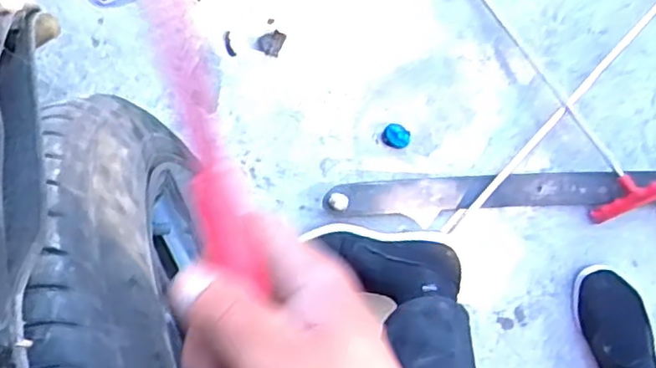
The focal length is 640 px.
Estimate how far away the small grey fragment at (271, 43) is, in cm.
96.6
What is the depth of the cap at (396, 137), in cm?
98.6
